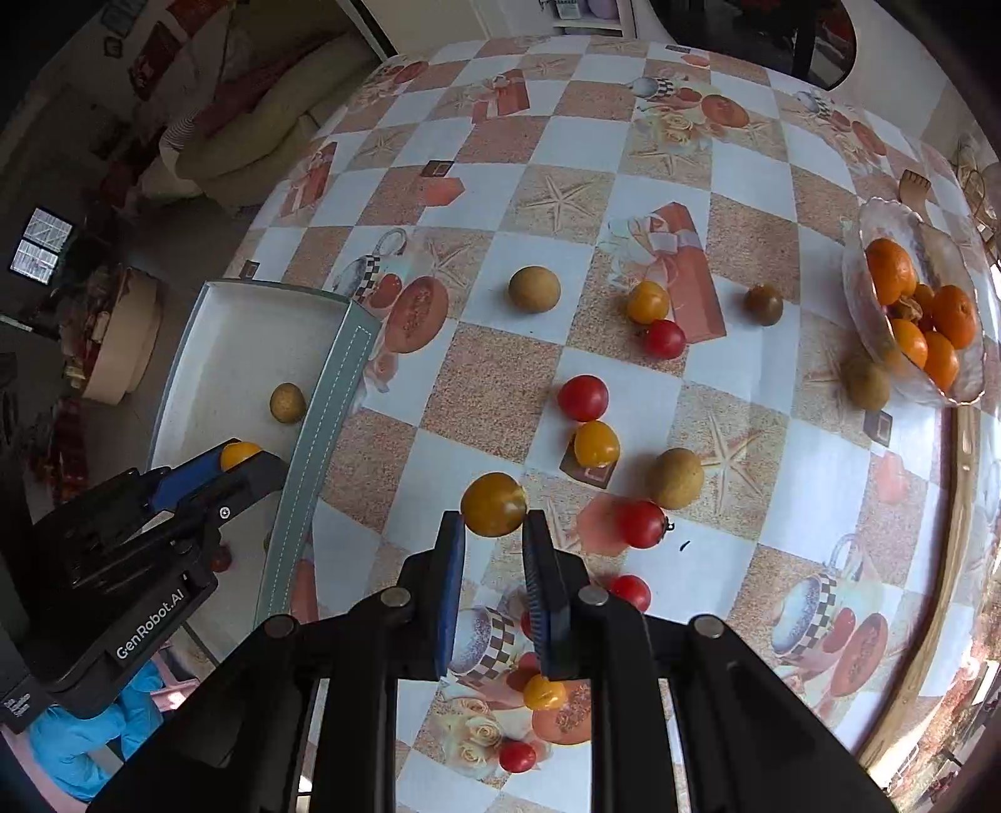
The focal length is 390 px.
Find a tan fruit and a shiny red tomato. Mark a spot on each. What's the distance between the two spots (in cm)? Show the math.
Tan fruit: at (675, 475), depth ~ 14.8 cm
Shiny red tomato: at (582, 399), depth ~ 17.3 cm
Gap in the image plane ~ 4.9 cm
Depth gap = 17.3 - 14.8 = 2.5 cm
Total distance = sqrt(gap in the image plane**2 + depth gap**2) = sqrt(4.9**2 + 2.5**2) = 5.5 cm
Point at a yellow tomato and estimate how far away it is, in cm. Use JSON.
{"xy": [543, 695], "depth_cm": 15.2}
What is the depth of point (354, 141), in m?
0.300
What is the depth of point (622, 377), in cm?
18.6
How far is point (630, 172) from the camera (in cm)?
20.3
